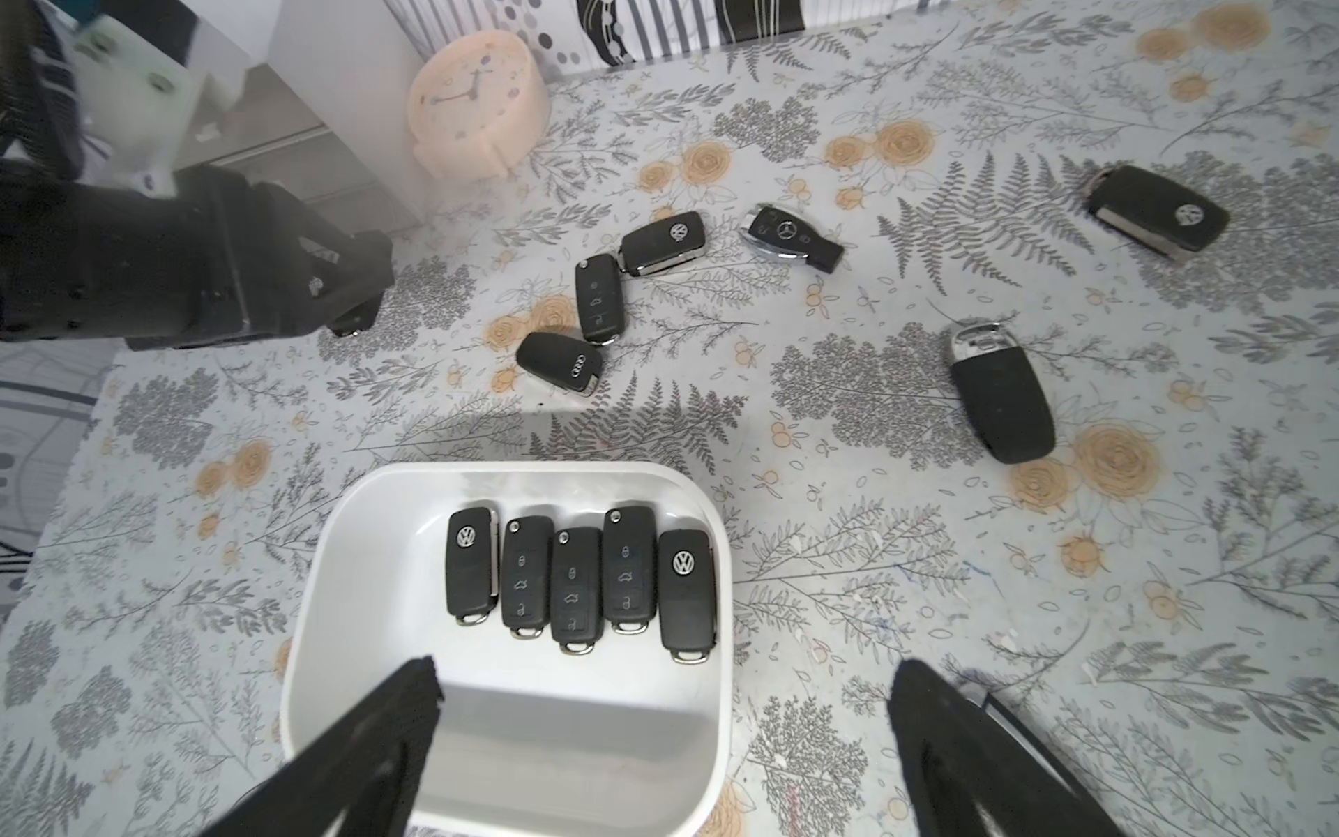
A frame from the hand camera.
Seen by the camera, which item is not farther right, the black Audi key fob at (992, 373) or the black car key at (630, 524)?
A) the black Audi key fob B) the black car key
B
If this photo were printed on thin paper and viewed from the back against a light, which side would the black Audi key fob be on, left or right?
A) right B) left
B
